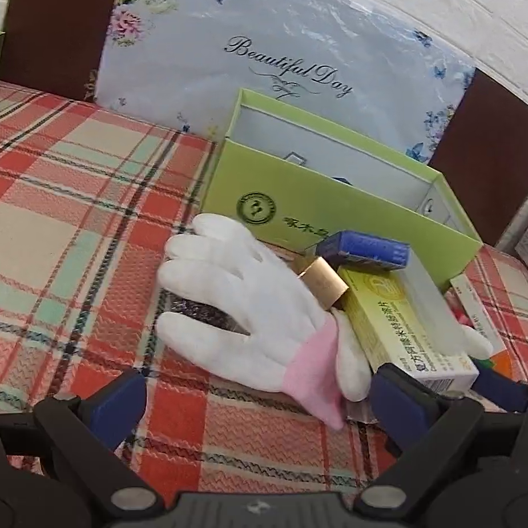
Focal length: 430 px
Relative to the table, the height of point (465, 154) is 11.5 centimetres.
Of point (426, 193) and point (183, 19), point (426, 193) is lower.
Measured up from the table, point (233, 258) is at 6.2 centimetres.
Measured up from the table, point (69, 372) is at 0.0 centimetres.
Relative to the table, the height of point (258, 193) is 4.6 centimetres.
